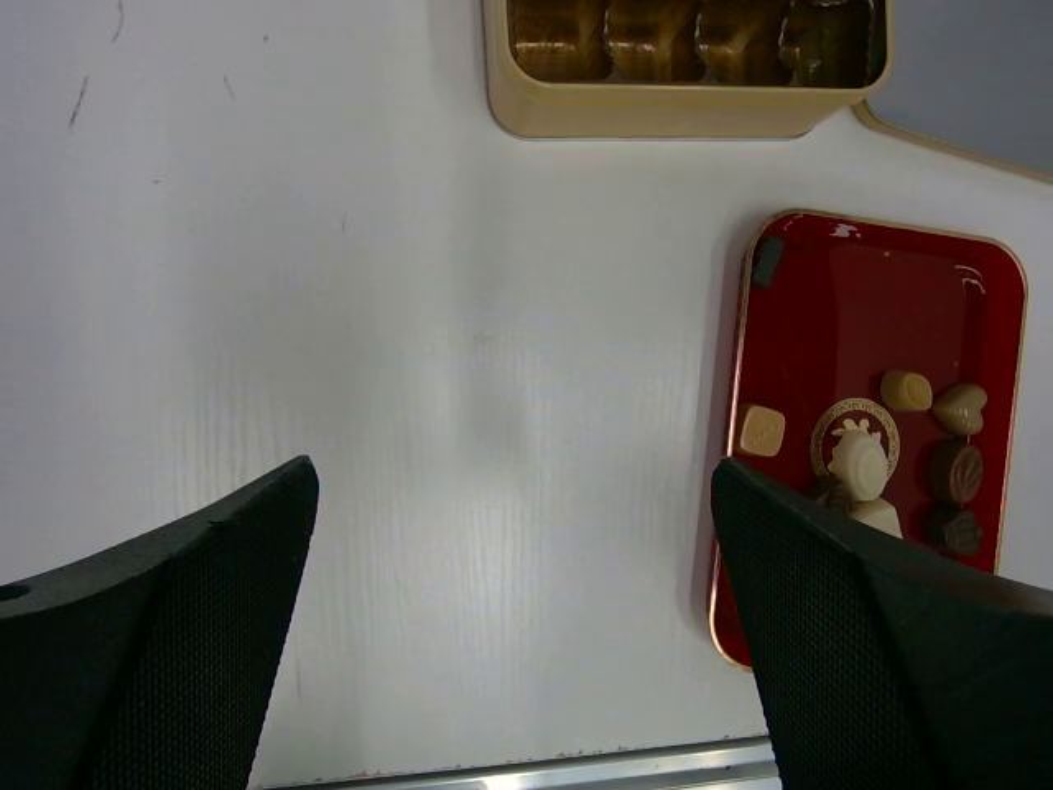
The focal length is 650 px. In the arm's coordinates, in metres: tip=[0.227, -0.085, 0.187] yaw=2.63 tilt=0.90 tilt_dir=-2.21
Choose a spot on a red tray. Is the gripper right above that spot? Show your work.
Red tray: pixel (867, 297)
Where the gripper would land: (460, 441)
Offset right in the image ~ 0.222 m
Offset up in the image ~ 0.079 m
Image right, in the arm's axes = (cos(yaw), sin(yaw)) = (cos(2.63), sin(2.63)) = (-0.872, 0.490)
Image up, in the arm's axes = (-sin(yaw), cos(yaw)) = (-0.490, -0.872)
Move = offset right * image right + offset up * image up = 0.222 * (-0.872, 0.490) + 0.079 * (-0.490, -0.872) = (-0.232, 0.040) m
Goal = tip + move = (0.227, -0.085) + (-0.232, 0.040) = (-0.005, -0.045) m
Distance to move = sqrt((-0.232)**2 + 0.040**2) = 0.235 m
Lined up (within 0.02 m)? 0.235 >= 0.02, so no
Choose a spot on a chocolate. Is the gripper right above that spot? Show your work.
Chocolate: pixel (956, 468)
Where the gripper would land: (460, 441)
Offset right in the image ~ 0.268 m
Offset up in the image ~ -0.015 m
Image right, in the arm's axes = (cos(yaw), sin(yaw)) = (cos(2.63), sin(2.63)) = (-0.872, 0.490)
Image up, in the arm's axes = (-sin(yaw), cos(yaw)) = (-0.490, -0.872)
Move = offset right * image right + offset up * image up = 0.268 * (-0.872, 0.490) + (-0.015) * (-0.490, -0.872) = (-0.226, 0.144) m
Goal = tip + move = (0.227, -0.085) + (-0.226, 0.144) = (0.001, 0.059) m
Distance to move = sqrt((-0.226)**2 + 0.144**2) = 0.268 m
Lined up (within 0.02 m)? 0.268 >= 0.02, so no
